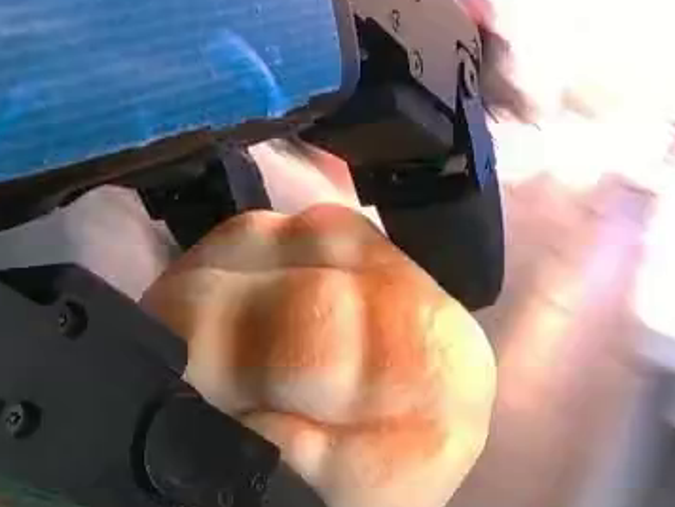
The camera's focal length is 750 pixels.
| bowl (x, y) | Can't see any bowl. |
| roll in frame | Yep. |
